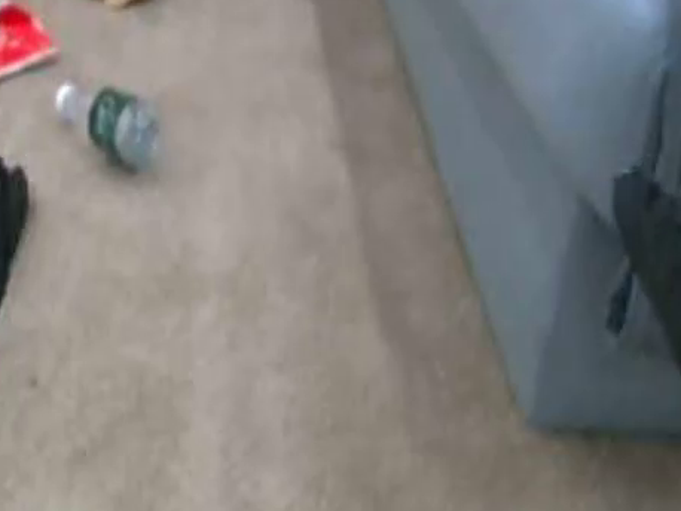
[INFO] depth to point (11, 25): 0.968 metres
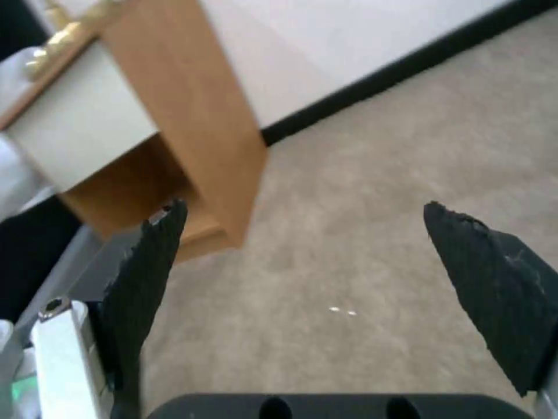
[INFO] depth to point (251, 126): 0.807 metres
